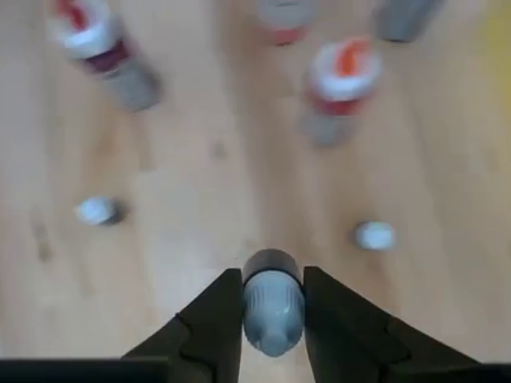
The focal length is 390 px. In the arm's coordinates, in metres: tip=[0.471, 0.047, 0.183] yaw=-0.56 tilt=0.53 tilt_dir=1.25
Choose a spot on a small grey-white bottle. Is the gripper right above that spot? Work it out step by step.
Small grey-white bottle: pixel (272, 299)
Going straight down, the gripper lands at: (276, 287)
Offset right in the picture ≈ -0.001 m
Offset up in the picture ≈ -0.003 m
Picture right, in the arm's axes = (cos(yaw), sin(yaw)) = (cos(-0.56), sin(-0.56)) = (0.847, -0.531)
Picture up, in the arm's axes = (-sin(yaw), cos(yaw)) = (0.531, 0.847)
Move = offset right · picture right + offset up · picture up = -0.001 · (0.847, -0.531) + (-0.003) · (0.531, 0.847) = (-0.002, -0.002) m
Goal = tip + move = (0.471, 0.047) + (-0.002, -0.002) = (0.469, 0.045) m
Length of the move = √((-0.002)² + (-0.002)²) = 0.003 m
Lined up (within 0.02 m)? 0.003 < 0.02, so yes
